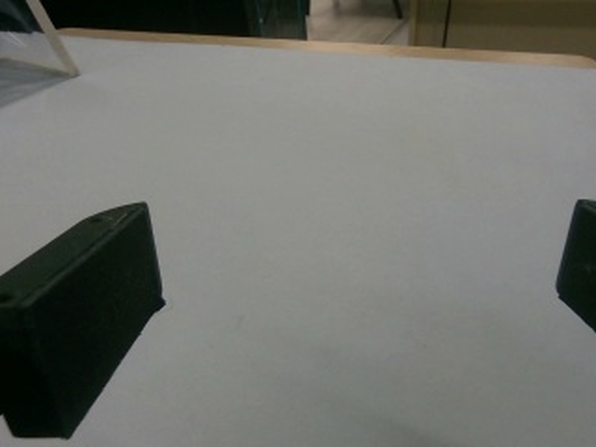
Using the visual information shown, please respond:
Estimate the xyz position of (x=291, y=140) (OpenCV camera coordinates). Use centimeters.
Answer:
(-0.4, -5.9, 28.8)

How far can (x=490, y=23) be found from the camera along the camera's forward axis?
121.0cm

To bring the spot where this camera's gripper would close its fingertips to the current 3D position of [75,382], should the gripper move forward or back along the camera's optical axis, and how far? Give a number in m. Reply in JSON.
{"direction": "back", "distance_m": 0.047}

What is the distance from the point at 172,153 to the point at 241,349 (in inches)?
6.99

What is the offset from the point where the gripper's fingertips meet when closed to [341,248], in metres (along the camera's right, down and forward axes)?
(0.004, 0.006, 0.086)

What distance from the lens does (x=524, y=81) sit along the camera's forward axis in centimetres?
31.6

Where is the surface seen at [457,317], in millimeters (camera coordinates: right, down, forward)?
(64, 38, 158)

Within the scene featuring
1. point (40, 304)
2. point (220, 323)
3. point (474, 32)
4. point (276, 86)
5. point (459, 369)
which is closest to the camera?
point (40, 304)

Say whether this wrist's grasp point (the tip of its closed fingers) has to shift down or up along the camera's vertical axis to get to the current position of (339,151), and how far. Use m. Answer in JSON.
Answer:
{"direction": "up", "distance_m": 0.054}

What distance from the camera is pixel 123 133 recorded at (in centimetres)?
32.7

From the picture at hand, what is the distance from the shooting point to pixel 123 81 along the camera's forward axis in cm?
42.0

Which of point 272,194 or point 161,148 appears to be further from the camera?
point 161,148

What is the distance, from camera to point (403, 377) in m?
0.142

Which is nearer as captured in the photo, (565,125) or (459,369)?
(459,369)

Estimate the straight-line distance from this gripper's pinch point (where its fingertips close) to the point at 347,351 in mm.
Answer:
60

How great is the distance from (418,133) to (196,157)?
0.505 ft

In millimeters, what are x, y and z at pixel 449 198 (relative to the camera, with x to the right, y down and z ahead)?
(83, -14, 216)

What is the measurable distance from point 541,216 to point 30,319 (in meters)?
0.211

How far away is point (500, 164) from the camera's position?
234 mm

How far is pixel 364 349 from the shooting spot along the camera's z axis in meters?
0.153

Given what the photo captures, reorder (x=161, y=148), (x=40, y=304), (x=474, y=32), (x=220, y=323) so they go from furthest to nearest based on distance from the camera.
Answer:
(x=474, y=32)
(x=161, y=148)
(x=220, y=323)
(x=40, y=304)

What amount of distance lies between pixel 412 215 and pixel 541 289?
0.071 meters

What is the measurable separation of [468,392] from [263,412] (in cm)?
7.1

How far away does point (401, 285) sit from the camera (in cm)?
17.4

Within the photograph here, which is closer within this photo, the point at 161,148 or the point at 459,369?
the point at 459,369

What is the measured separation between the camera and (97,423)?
0.147 metres

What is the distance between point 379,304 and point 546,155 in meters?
0.153
